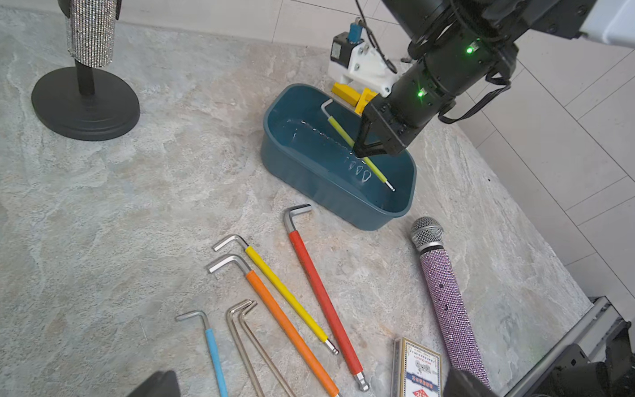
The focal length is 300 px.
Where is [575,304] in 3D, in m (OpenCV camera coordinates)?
(0.491, 0.189, 0.571)

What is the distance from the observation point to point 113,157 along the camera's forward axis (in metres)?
0.353

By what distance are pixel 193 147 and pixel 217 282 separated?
0.180 metres

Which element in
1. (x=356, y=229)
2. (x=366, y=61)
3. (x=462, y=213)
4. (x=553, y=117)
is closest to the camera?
(x=366, y=61)

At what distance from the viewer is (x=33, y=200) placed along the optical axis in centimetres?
29.7

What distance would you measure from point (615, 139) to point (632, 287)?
0.271 m

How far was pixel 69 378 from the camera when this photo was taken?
237 mm

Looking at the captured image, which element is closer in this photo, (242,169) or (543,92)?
(242,169)

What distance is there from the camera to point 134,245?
1.011 ft

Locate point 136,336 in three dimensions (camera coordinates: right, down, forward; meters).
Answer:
(-0.165, 0.117, 0.269)

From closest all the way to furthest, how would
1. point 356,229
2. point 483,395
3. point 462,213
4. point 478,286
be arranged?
point 483,395
point 356,229
point 478,286
point 462,213

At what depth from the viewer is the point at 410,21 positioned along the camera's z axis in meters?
0.314

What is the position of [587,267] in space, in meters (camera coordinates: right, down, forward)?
(0.564, 0.135, 0.627)

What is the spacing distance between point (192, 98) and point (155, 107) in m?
0.056

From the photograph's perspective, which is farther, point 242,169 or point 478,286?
point 478,286

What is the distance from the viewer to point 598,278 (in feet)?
2.023

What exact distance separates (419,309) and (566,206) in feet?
1.537

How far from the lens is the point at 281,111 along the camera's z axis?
47.4 cm

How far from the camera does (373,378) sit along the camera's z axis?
1.105 ft

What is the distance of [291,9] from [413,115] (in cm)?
39.7

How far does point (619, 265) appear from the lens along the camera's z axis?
0.588 m

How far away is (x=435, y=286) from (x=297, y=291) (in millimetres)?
197
